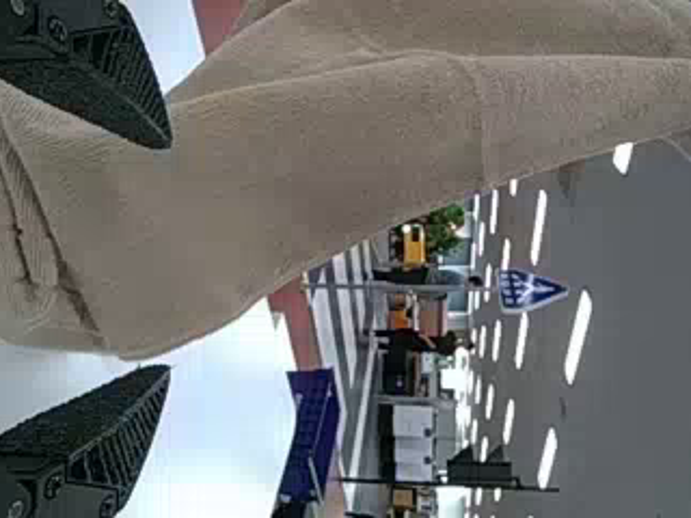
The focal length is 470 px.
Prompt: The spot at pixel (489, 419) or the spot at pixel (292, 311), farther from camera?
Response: The spot at pixel (489, 419).

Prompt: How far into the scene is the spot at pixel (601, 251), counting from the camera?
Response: I'd say 15 feet.

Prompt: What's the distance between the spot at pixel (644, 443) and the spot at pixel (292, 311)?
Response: Somewhere around 10 feet.

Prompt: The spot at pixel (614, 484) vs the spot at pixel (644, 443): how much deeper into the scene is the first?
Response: My estimate is 2 feet.

